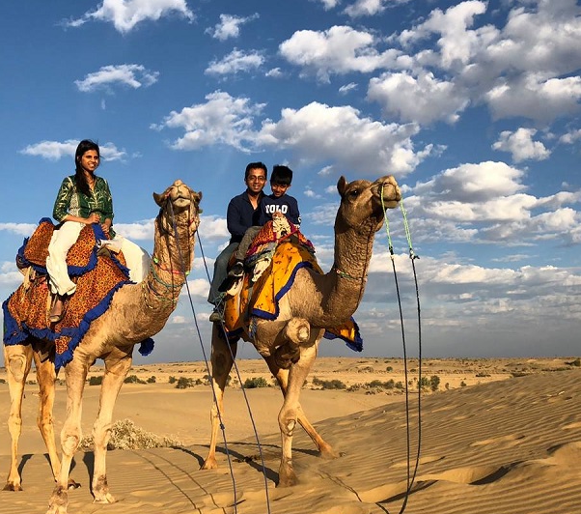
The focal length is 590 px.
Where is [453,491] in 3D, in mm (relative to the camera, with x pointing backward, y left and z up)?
(-5753, -1585, -2282)

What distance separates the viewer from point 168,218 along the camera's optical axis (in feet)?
18.0

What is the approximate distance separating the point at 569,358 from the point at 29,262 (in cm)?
6668

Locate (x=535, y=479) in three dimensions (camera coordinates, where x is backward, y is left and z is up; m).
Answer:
(-5.56, -2.30, -2.10)

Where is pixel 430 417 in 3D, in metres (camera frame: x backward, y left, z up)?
(-11.58, -2.76, -3.15)

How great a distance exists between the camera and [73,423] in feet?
20.4

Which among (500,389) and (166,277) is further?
(500,389)

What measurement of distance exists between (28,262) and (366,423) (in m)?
7.96

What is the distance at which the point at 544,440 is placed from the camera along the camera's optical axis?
7.40 m

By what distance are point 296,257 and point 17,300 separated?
403 cm

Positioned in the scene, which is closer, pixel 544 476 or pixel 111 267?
pixel 544 476

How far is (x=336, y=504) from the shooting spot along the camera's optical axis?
5.89 meters

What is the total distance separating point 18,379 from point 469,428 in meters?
6.85

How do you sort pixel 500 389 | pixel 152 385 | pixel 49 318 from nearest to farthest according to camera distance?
pixel 49 318 < pixel 500 389 < pixel 152 385

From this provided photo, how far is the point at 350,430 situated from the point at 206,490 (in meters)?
5.32

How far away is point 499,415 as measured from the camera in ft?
32.8

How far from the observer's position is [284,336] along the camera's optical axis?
21.3ft

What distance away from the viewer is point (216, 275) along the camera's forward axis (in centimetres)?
852

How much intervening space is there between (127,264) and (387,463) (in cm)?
431

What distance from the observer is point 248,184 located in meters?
8.81

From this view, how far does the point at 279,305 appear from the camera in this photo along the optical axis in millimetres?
6782

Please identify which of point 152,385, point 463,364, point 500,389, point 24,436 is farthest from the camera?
point 463,364
